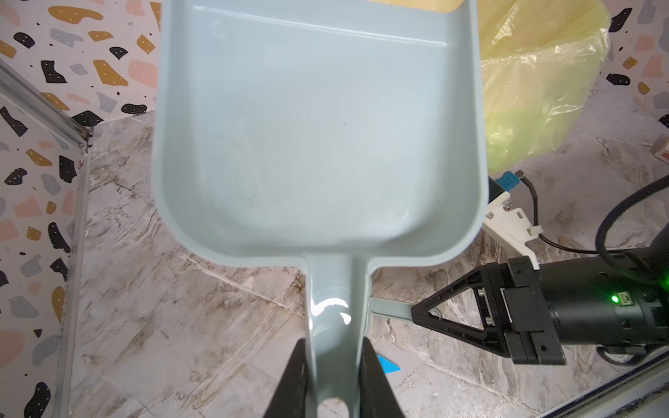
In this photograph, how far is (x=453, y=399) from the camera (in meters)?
0.30

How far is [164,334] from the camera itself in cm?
34.1

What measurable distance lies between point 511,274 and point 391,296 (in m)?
0.20

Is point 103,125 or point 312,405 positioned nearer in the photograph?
point 312,405

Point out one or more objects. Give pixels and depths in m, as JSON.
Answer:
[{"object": "dustpan", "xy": [318, 126], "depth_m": 0.106}]

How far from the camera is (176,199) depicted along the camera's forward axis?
0.267 ft

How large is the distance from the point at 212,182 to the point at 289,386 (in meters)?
0.08

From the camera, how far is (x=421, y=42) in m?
0.11

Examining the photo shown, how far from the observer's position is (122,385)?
0.32 m

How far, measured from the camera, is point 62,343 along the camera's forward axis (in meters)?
0.38

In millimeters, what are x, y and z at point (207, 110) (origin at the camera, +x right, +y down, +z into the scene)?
(-51, -43, 98)

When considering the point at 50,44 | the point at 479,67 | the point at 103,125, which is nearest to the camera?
the point at 479,67

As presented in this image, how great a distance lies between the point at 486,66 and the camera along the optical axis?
0.15 meters

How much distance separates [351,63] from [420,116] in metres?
0.04

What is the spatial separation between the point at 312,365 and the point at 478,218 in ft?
0.26

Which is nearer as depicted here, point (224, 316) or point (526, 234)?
point (526, 234)

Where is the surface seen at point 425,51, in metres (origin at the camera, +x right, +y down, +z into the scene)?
(0.045, -0.074, 0.111)

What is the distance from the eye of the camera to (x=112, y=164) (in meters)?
0.47
